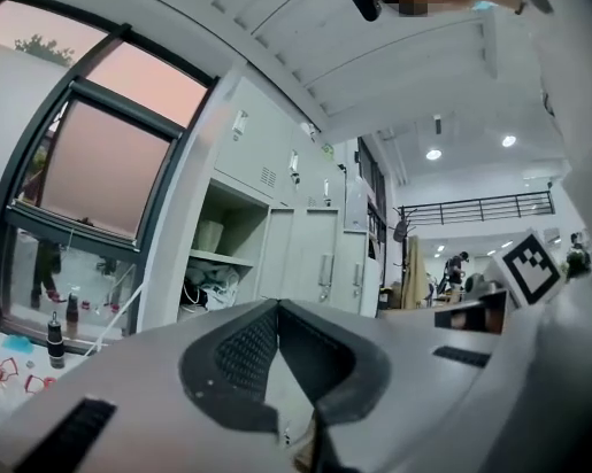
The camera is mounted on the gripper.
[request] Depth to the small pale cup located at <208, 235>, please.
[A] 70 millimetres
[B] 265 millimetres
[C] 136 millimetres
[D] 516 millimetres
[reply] D
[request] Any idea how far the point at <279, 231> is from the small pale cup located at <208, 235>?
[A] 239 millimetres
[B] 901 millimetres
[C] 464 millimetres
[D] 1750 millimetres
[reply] A
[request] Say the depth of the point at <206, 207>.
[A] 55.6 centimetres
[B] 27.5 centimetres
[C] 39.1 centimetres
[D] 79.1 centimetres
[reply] D
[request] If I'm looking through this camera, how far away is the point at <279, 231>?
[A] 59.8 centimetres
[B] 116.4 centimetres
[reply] A
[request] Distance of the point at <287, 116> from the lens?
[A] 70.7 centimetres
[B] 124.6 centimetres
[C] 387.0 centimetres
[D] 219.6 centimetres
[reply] A
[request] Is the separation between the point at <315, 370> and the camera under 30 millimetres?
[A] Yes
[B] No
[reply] B
